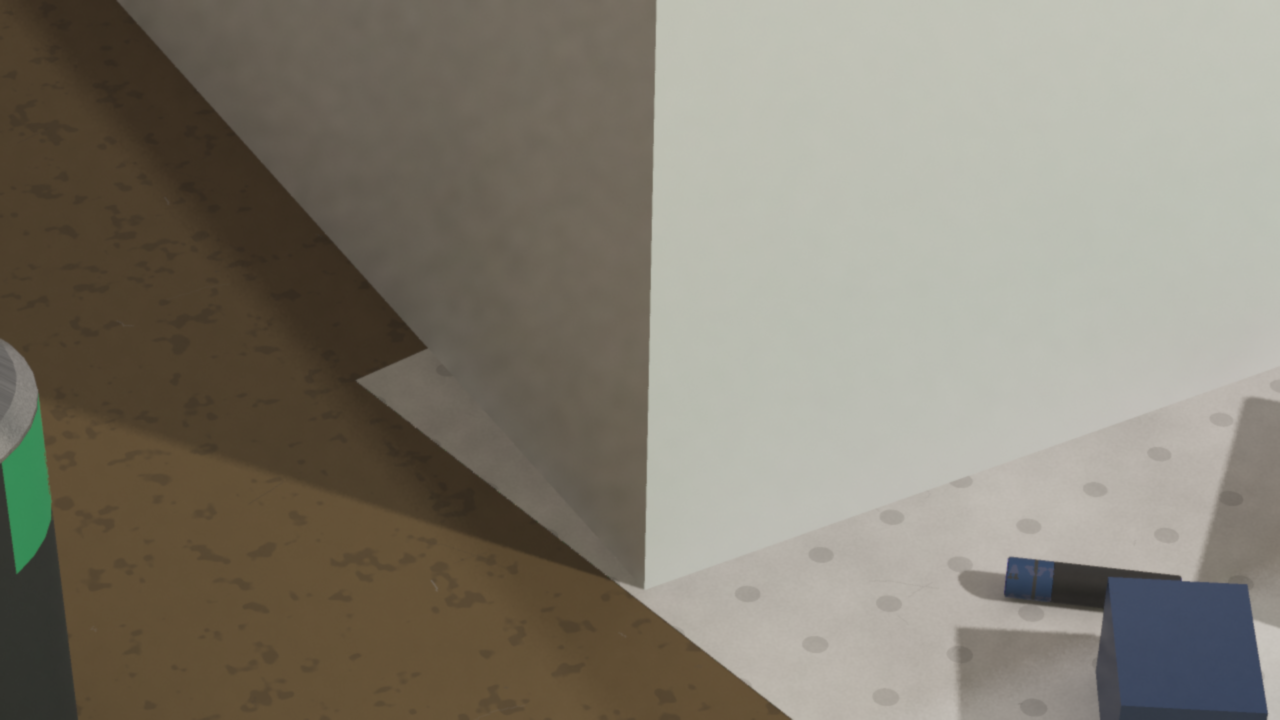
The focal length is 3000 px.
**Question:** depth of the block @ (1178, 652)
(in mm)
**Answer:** Roughly 704 millimetres.

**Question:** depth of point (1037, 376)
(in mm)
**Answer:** Roughly 802 millimetres.

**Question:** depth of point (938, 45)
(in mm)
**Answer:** Roughly 721 millimetres.

